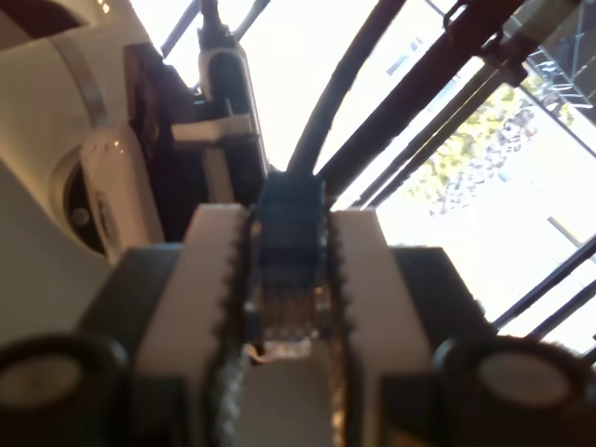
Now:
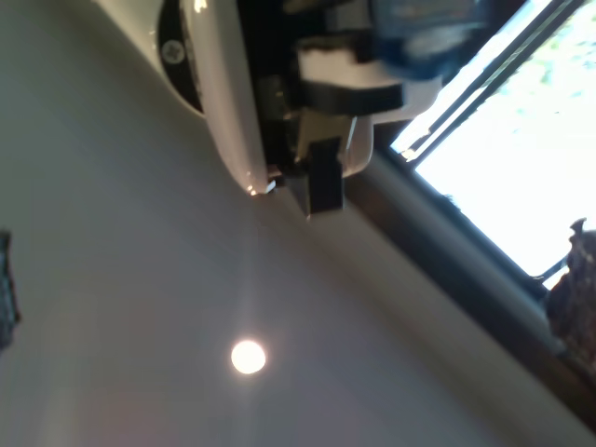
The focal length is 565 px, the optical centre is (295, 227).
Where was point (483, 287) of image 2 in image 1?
hidden
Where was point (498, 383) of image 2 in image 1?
out of view
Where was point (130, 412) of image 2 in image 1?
out of view
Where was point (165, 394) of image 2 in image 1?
out of view
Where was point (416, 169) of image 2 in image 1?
hidden
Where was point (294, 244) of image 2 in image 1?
hidden
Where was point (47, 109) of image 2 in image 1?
out of view
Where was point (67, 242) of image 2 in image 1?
out of view
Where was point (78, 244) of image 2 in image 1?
out of view
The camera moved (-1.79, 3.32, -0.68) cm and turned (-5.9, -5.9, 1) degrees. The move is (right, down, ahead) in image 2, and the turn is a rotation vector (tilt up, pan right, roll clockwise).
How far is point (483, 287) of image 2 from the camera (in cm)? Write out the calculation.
Match in image 1: hidden, so can't triangulate
Estimated depth: about 240.0 cm
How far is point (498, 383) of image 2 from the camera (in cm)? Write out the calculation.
Match in image 1: out of view, so can't triangulate
Estimated depth: about 222.9 cm
